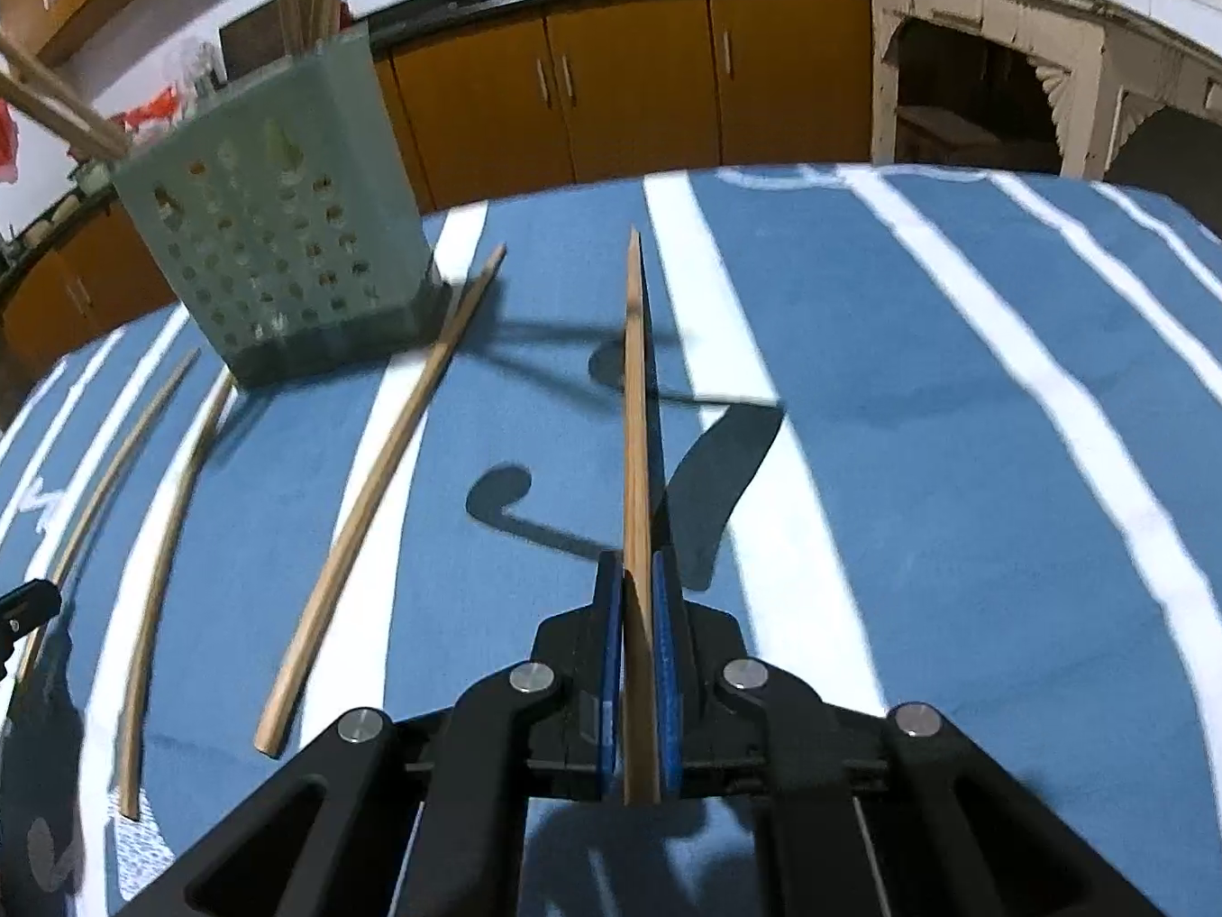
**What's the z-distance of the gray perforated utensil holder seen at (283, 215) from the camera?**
18.2cm

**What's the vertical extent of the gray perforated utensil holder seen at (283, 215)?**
13.6cm

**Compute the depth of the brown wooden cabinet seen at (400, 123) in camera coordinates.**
113.7cm

